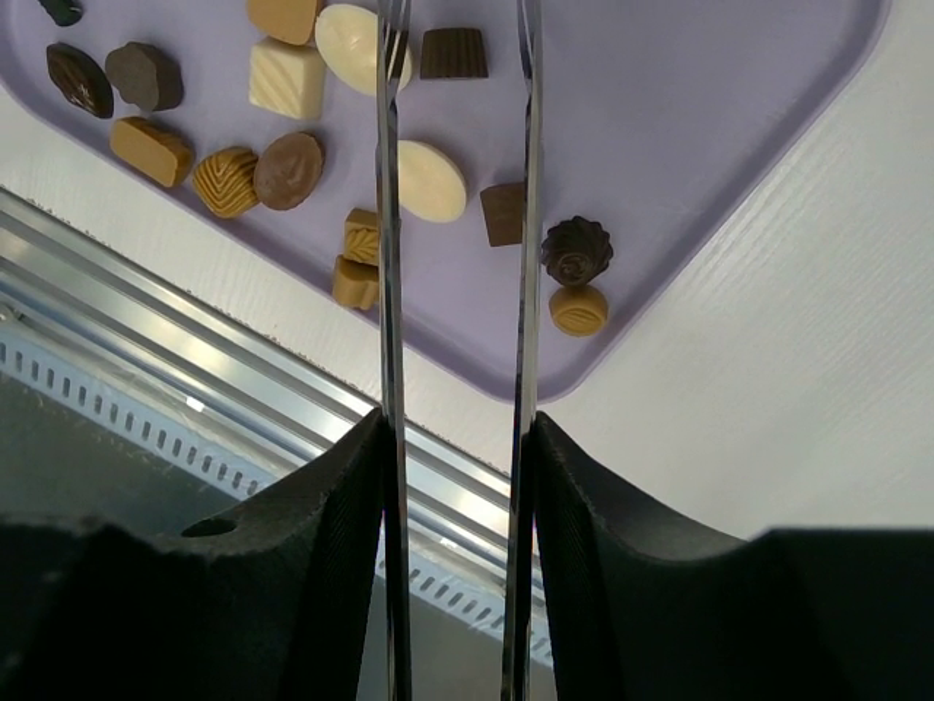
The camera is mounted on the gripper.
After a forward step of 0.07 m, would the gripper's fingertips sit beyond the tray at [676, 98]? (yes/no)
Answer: no
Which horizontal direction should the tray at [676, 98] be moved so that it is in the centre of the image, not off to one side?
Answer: left
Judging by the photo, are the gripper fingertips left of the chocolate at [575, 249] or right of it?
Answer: left
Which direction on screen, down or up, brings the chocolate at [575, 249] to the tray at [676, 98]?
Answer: up
